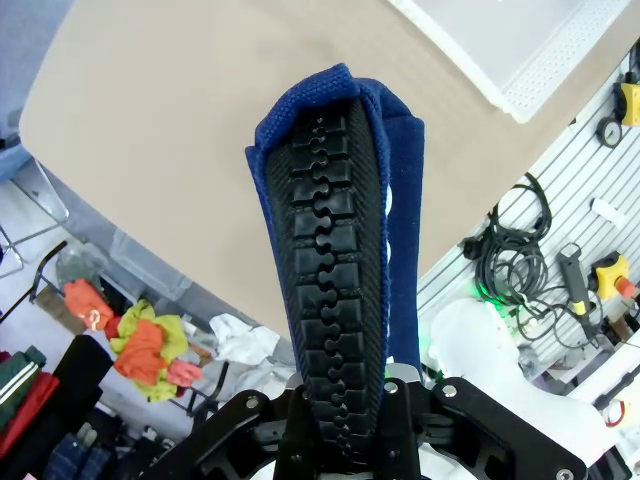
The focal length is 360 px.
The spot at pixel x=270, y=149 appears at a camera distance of 9 cm.
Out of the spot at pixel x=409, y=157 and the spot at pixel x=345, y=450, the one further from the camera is the spot at pixel x=409, y=157.
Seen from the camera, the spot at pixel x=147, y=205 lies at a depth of 43 cm.
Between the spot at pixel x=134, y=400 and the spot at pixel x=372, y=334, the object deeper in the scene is the spot at pixel x=134, y=400.
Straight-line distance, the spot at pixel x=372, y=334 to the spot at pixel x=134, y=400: 242 cm.
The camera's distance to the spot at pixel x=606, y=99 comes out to 49 cm.
